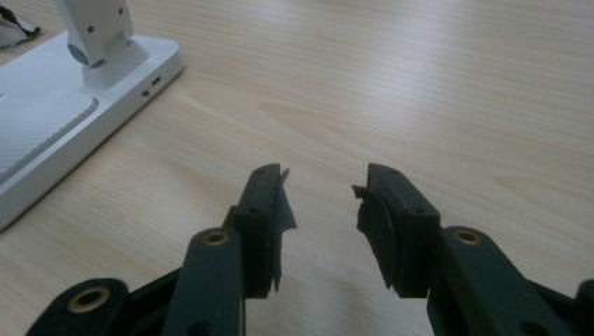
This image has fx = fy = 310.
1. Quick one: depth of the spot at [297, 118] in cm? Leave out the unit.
19.7
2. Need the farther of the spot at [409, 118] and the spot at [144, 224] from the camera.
spot at [409, 118]
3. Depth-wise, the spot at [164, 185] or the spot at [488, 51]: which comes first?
spot at [164, 185]
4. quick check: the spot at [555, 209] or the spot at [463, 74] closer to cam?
spot at [555, 209]
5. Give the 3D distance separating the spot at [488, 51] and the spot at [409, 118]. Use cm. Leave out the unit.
10.9
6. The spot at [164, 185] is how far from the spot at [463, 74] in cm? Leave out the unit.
21.6
